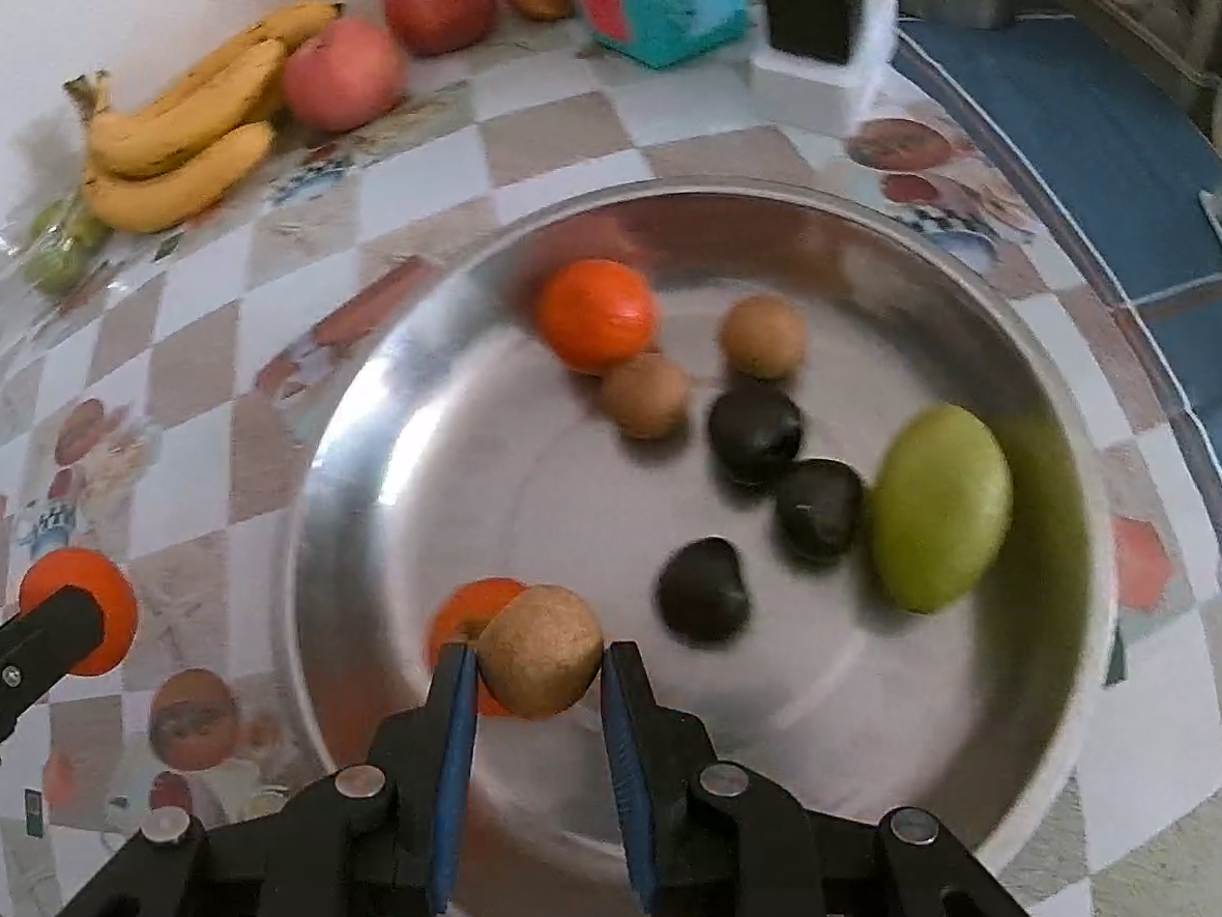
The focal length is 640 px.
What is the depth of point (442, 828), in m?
0.072
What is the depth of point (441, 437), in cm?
21.4
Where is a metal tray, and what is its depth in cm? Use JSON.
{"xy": [462, 457], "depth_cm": 21.2}
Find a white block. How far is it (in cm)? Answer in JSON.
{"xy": [802, 92], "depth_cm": 21.2}
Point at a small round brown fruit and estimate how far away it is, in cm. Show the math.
Pixel: (543, 645)
Edge pixels: (495, 696), (591, 608)
Apparent span = sqrt((591 - 495)**2 + (696 - 608)**2) = 130 px
True span ~ 2.5 cm
Depth = focal length * true span / apparent span = 640 * 2.5 / 130 = 12.3 cm
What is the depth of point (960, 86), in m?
0.213
